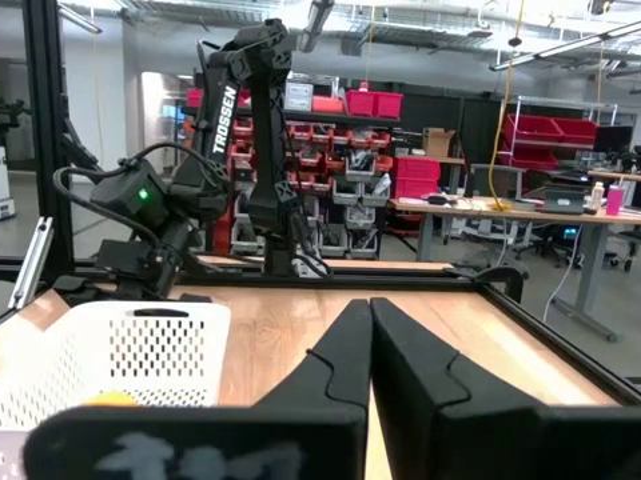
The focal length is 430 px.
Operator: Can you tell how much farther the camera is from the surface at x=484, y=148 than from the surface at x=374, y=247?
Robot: 4.5 feet.
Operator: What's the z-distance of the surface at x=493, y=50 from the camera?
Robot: 15.1 feet.
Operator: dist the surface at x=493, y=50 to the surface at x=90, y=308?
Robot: 16.9 feet.
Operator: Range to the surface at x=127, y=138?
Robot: 15.4 feet.
